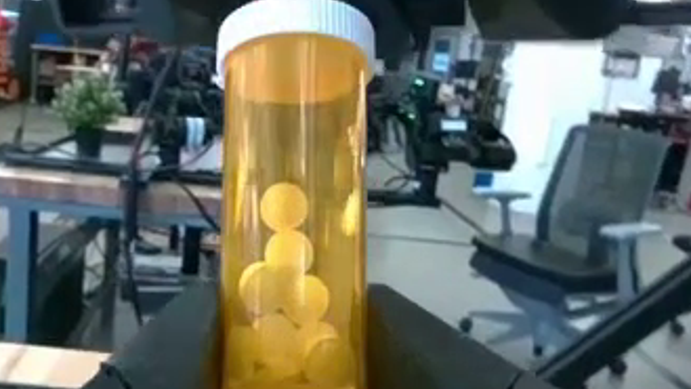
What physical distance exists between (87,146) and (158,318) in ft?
5.75

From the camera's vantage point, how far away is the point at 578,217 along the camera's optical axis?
10.084ft

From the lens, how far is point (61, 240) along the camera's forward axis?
1817 mm

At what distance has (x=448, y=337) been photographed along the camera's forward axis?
0.09 m

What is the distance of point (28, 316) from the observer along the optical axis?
1.56 meters

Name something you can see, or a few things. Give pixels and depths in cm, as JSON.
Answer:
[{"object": "orange bottle", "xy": [292, 205], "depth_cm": 10.1}]

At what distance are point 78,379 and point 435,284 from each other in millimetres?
3051

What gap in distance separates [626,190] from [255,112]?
3.09 metres

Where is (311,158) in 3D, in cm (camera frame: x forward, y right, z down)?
(10.3, -0.5, -0.5)

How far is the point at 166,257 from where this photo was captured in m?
2.88

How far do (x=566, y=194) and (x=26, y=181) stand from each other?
2369 mm

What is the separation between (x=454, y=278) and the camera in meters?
3.69

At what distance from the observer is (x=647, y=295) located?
50.4 cm

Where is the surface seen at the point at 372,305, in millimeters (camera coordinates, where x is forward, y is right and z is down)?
(99, 4, 16)

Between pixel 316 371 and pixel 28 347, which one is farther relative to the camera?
pixel 28 347

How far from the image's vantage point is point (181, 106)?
4.748ft

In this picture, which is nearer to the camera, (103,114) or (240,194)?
(240,194)

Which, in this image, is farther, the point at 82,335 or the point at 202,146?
the point at 82,335
